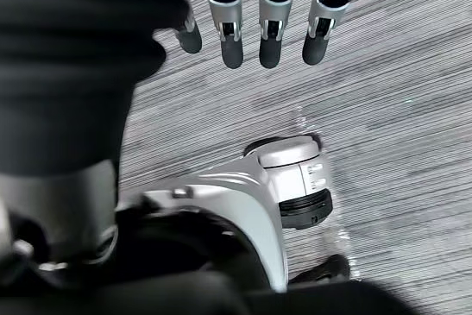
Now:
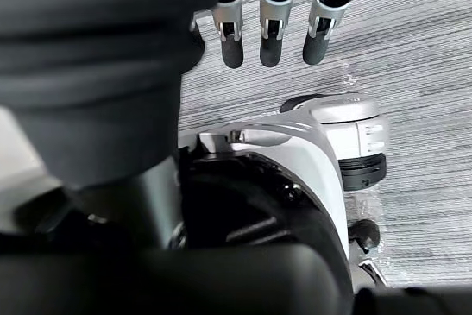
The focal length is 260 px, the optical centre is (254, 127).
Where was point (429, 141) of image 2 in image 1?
[382, 172]
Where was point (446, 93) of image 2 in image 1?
[390, 126]
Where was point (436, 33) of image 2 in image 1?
[371, 74]
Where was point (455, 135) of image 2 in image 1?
[404, 164]
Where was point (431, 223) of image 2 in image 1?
[397, 250]
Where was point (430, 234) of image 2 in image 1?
[397, 262]
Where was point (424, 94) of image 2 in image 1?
[370, 128]
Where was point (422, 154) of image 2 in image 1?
[378, 184]
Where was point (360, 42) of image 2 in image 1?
[307, 86]
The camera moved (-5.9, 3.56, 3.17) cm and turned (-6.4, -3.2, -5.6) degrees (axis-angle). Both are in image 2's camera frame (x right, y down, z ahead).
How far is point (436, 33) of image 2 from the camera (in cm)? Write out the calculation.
Match in image 1: (371, 74)
Lens distortion: small
Corrected for the turn = (371, 74) rotated by (6.4, 3.2, 5.6) degrees = (399, 54)
Shift in x = 399 − 436 = -37 px
Pixels from centre = 399 − 254 = 145 px
Depth = (focal length × move right − pixels from centre × move ahead) / shift = (260 × (-5.9) − 145 × 3.17) / (-37) = (-1534 − 459.65) / (-37) = -1993.65 / (-37) = 53.9 cm
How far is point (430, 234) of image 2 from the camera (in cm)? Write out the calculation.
Match in image 1: (397, 262)
Lens distortion: small
Corrected for the turn = (397, 262) rotated by (6.4, 3.2, 5.6) degrees = (396, 244)
Shift in x = 396 − 430 = -34 px
Pixels from centre = 396 − 254 = 142 px
Depth = (focal length × move right − pixels from centre × move ahead) / shift = (260 × (-5.9) − 142 × 3.17) / (-34) = (-1534 − 450.14) / (-34) = -1984.14 / (-34) = 58.4 cm
